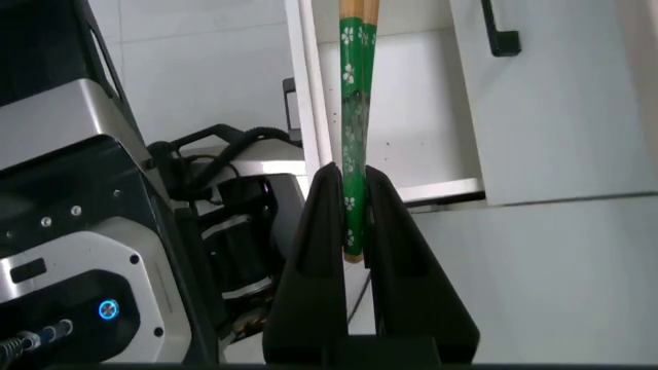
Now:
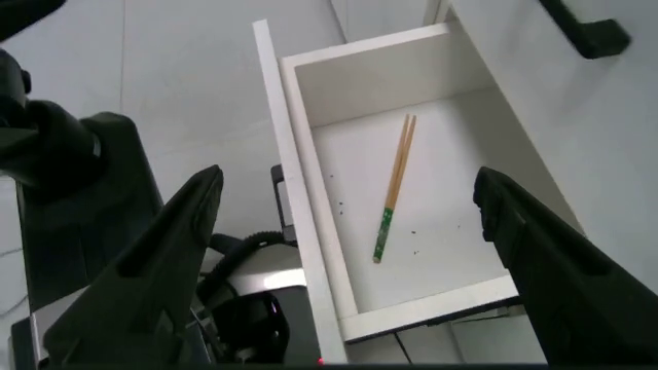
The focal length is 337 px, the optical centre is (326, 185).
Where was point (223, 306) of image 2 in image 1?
[226, 182]
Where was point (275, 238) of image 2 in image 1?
[271, 133]
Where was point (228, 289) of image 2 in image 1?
[232, 170]
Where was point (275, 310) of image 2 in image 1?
[266, 190]
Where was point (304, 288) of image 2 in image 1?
[293, 176]
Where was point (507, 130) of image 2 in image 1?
hidden
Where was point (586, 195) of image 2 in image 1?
[486, 141]
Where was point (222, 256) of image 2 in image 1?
[228, 144]
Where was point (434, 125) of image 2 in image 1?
[415, 56]
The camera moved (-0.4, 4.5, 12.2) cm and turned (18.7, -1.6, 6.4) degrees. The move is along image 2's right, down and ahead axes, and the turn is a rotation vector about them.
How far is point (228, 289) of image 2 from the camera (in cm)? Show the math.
Same point in image 1: (232, 170)
Lens distortion: small
Corrected for the turn = (232, 170) rotated by (-18.7, 1.6, -6.4) degrees = (243, 293)
Disparity in x = 243 - 228 = 15 px
Pixels from centre = 243 - 326 = -83 px
Depth = (focal length * move right - pixels from centre * move ahead) / disparity = (337 * (-0.4) - (-83) * 12.2) / 15 = (-134.8 - (-1012.6)) / 15 = 877.8 / 15 = 58.5 cm
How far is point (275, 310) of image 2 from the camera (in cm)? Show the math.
Same point in image 1: (266, 190)
Lens distortion: small
Corrected for the turn = (266, 190) rotated by (-18.7, 1.6, -6.4) degrees = (280, 311)
Disparity in x = 280 - 275 = 5 px, too small to triangulate
Depth ~ 57.5 cm
